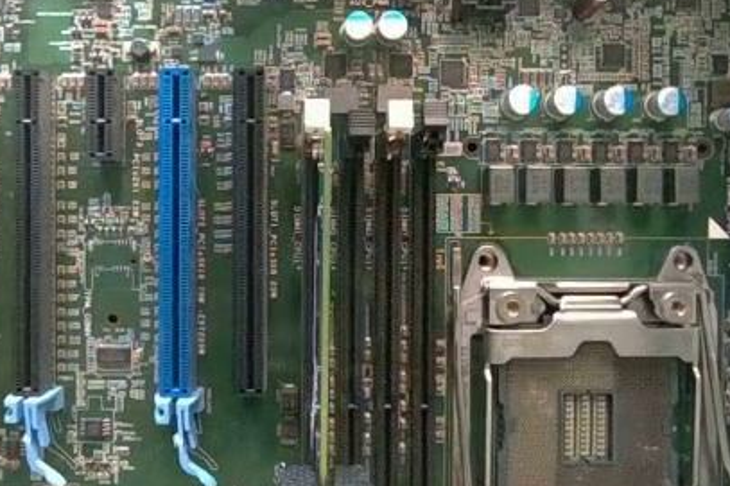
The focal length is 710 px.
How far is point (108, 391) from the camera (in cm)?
20.4
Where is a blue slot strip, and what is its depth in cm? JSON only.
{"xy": [178, 235], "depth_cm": 19.7}
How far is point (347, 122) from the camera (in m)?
0.20
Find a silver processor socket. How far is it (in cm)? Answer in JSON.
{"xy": [594, 406], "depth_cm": 20.1}
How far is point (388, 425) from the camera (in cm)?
20.2
